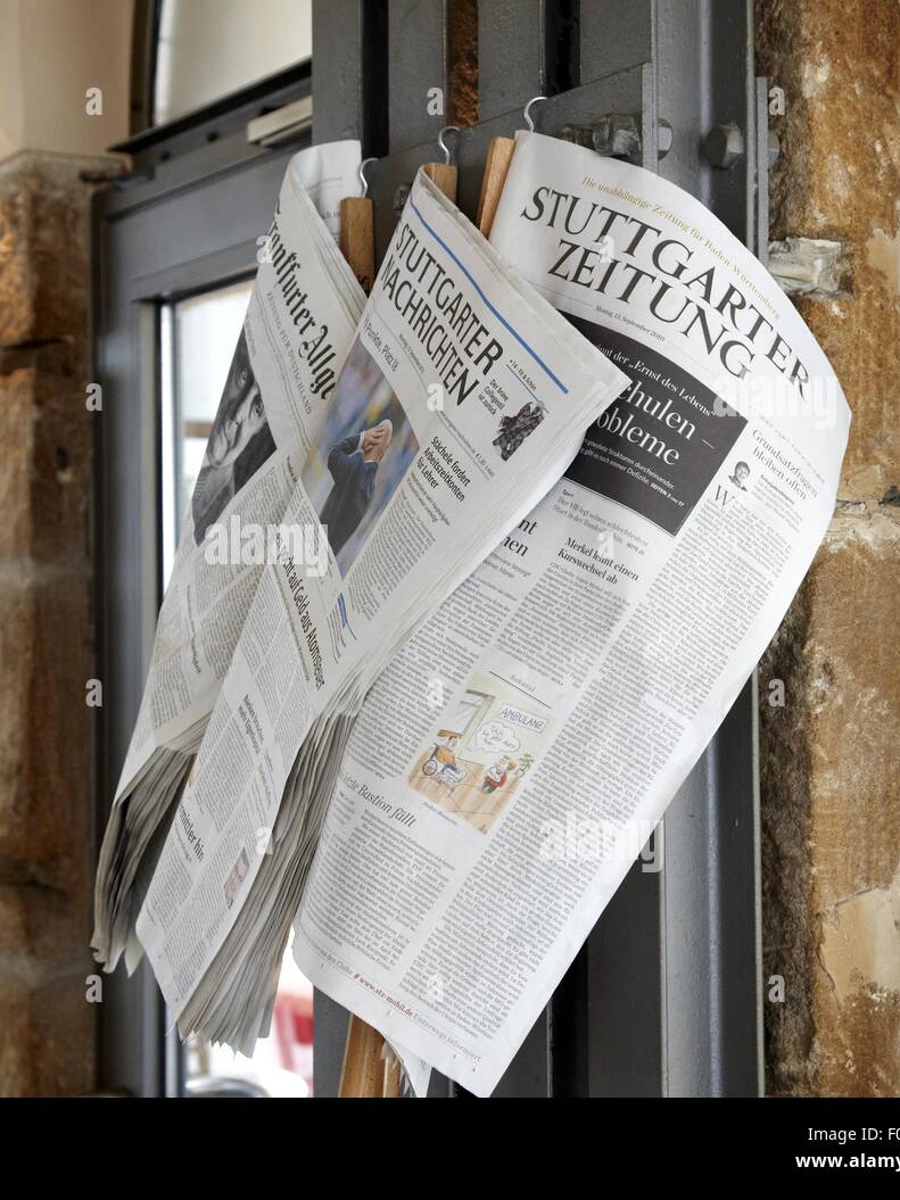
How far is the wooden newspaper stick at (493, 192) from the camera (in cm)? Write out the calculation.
Endpoints: (506, 136), (479, 231)
True size ≈ 5.0 cm
Size in the image = √((506 − 479)² + (231 − 136)²) = 99 px
Focal length ≈ 1470 px
Distance from the camera = focal length × true size / size in the image = 1470 × 5.0 / 99 = 74.2 cm
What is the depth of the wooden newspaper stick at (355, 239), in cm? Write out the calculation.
Endpoints: (364, 197), (367, 293)
True size ≈ 5.3 cm
Size in the image = √((367 − 364)² + (293 − 197)²) = 96 px
Distance from the camera = focal length × true size / size in the image = 1470 × 5.3 / 96 = 81.2 cm
